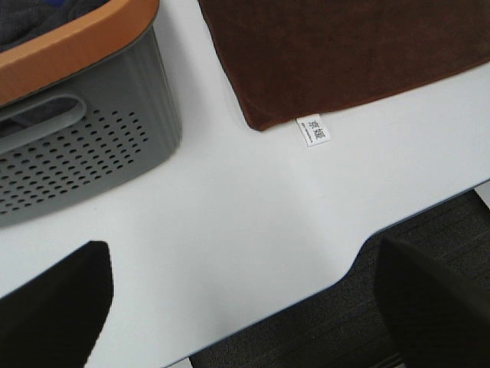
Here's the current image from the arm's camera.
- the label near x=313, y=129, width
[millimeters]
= 25
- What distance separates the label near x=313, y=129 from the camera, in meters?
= 0.40
